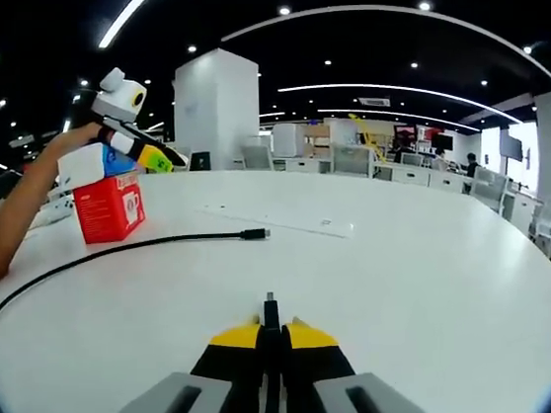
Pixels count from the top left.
<question>Which is closer to the camera if you compare the round white table at (427, 269) and the red box at (109, 207)?</question>
<answer>Closer: the round white table</answer>
<question>The black plug at (252, 234) is how far from the camera?</question>
<answer>About 245 millimetres from the camera.</answer>
<question>Who's closer to the camera, pixel (401, 237) or pixel (258, 297)?</question>
<answer>Pixel (258, 297), by the look of it.</answer>
<question>How big is the depth gap between pixel (389, 190) and pixel (258, 285)?</question>
<answer>About 398 millimetres further away.</answer>
<question>I'm trying to tell which is farther from the camera, pixel (421, 323) or pixel (397, 228).</question>
<answer>Pixel (397, 228) is further away.</answer>
